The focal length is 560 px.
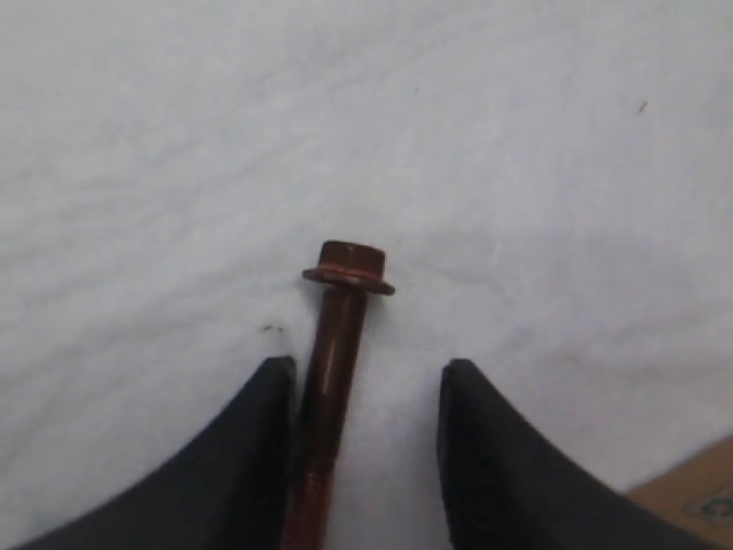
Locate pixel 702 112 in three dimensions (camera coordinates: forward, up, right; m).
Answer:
(0.160, 0.039, 0.094)

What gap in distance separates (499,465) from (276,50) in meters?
0.099

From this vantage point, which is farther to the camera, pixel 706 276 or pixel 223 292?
pixel 706 276

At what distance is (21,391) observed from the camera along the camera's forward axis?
10.8cm

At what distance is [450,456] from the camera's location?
4.48 inches

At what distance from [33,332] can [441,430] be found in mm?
86

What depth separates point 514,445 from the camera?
3.27 inches

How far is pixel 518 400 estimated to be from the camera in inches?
5.38

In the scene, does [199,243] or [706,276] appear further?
[706,276]

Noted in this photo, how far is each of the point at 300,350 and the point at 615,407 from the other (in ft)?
0.274

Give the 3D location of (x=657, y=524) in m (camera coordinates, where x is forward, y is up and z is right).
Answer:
(0.065, -0.032, 0.033)

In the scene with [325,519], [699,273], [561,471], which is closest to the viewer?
[561,471]

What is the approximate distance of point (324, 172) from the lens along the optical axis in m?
0.128

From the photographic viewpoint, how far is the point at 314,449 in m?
0.109

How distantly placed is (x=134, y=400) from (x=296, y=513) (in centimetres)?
4.0

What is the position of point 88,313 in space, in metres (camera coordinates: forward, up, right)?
(0.112, -0.013, -0.058)

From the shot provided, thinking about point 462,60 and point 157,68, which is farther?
point 462,60

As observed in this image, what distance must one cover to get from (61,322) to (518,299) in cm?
10.2

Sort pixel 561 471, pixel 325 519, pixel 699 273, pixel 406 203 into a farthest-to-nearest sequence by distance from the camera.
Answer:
1. pixel 699 273
2. pixel 406 203
3. pixel 325 519
4. pixel 561 471

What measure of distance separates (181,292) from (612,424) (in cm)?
11.1

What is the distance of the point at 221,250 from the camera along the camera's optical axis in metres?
0.121

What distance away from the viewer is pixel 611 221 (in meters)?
0.148

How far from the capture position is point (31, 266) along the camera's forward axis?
11.0cm
